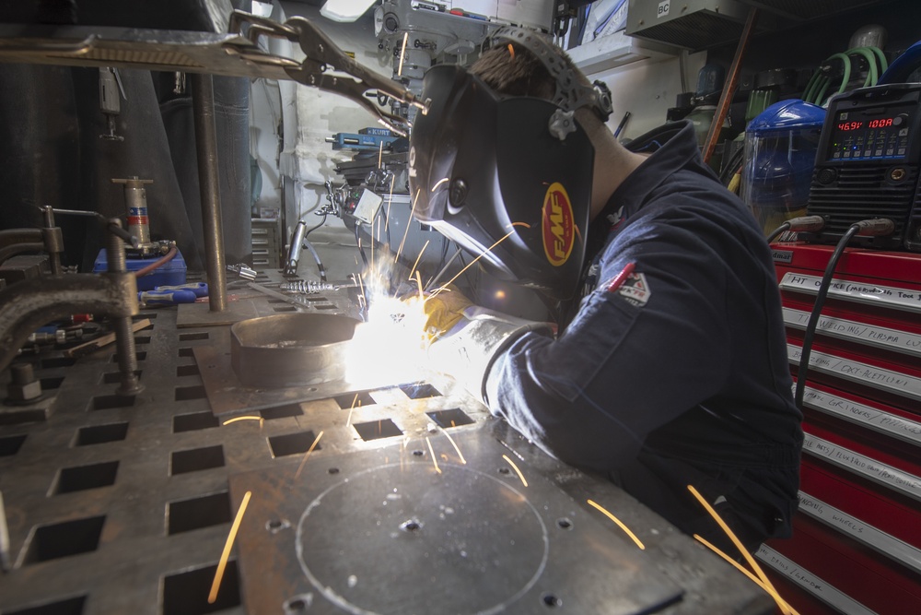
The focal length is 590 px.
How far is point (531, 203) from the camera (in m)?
0.809
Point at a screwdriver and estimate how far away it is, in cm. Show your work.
Pixel: (166, 297)
Edge pixels: (137, 297), (196, 297)
Apparent span = 196 − 137 = 59 px
Actual span ≈ 12.0 cm
Depth = focal length × actual span / apparent span = 590 × 12.0 / 59 = 120.0 cm
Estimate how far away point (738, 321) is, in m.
0.746
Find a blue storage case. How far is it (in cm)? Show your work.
Pixel: (153, 277)
Edge pixels: (93, 264), (184, 275)
Apparent span = √((184 − 93)² + (275 − 264)²) = 92 px
Actual span ≈ 21.0 cm
Depth = focal length × actual span / apparent span = 590 × 21.0 / 92 = 134.7 cm
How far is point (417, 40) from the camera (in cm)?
178.8
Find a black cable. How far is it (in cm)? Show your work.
Pixel: (823, 292)
Edge pixels: (794, 401), (866, 220)
Apparent span = √((866 − 794)² + (401 − 220)²) = 195 px
Actual span ≈ 36.8 cm
Depth = focal length × actual span / apparent span = 590 × 36.8 / 195 = 111.3 cm
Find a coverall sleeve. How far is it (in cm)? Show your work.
Pixel: (622, 353)
Edge pixels: (533, 442), (717, 255)
Apparent span = √((717 − 533)² + (442 − 255)²) = 262 px
Actual span ≈ 30.2 cm
Depth = focal length × actual span / apparent span = 590 × 30.2 / 262 = 68.0 cm
